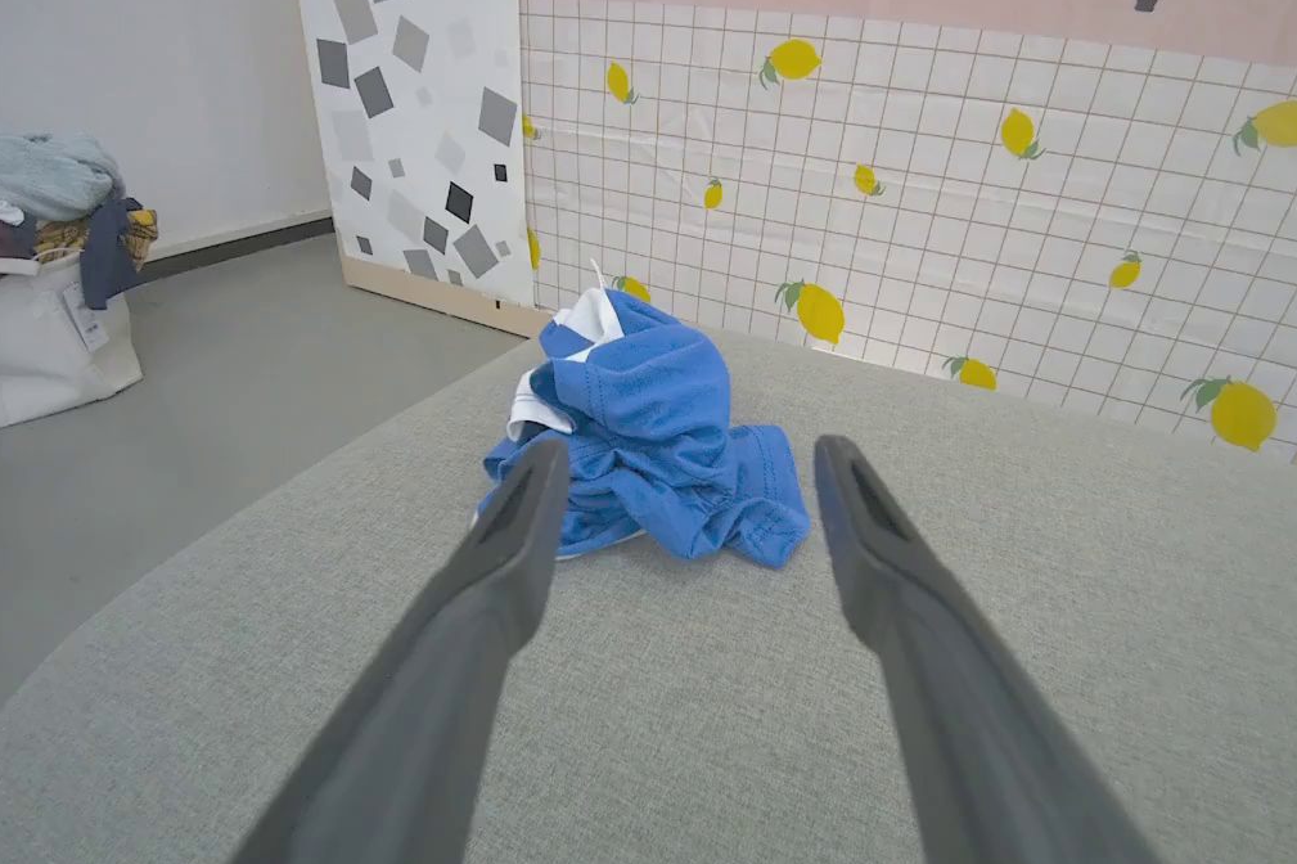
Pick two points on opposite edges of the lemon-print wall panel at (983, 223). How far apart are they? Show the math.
Real span ≈ 42.2 cm
Edge pixels: (962, 357), (1014, 36)
Span in the image = √((1014 - 962)² + (357 - 36)²) = 325 px
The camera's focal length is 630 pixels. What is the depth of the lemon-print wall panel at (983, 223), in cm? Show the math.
Distance = focal length × real span / span in the image = 630 × 42.2 / 325 = 81.8 cm
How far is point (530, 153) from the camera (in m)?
1.115
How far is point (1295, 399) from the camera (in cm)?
77.6
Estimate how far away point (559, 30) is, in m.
0.988
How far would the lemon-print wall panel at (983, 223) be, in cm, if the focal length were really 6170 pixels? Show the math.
Distance = focal length × real span / span in the image = 6170 × 42.2 / 325 = 801.2 cm
